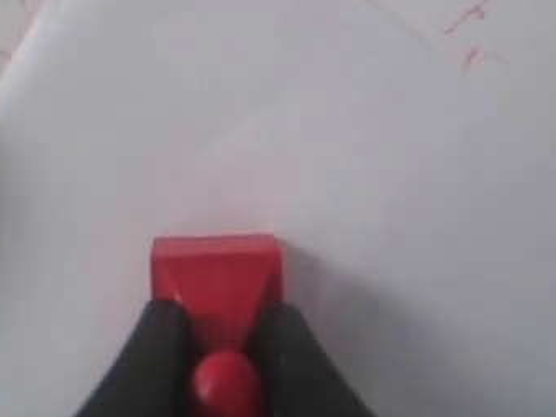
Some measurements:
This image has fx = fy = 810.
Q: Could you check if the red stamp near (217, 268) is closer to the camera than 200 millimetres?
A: yes
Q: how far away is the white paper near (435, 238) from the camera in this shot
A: about 128 millimetres
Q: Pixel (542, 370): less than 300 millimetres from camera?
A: yes
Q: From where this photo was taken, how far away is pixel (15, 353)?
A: about 124 millimetres
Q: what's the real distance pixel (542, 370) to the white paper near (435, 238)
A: about 28 millimetres
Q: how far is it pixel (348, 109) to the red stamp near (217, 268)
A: about 31 millimetres
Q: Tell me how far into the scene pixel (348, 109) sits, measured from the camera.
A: about 122 millimetres
